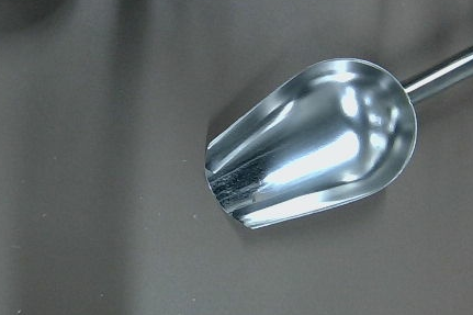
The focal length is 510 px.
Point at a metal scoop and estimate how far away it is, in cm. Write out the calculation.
Pixel: (329, 137)
Endpoints: (356, 59), (391, 181)
Apparent size = sqrt((391 - 356)^2 + (181 - 59)^2) = 127 px
True size ≈ 8.5 cm
Depth = focal length * true size / apparent size = 510 * 8.5 / 127 = 34.1 cm
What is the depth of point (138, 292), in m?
0.381
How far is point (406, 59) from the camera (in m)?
0.377
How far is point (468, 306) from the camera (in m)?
0.376
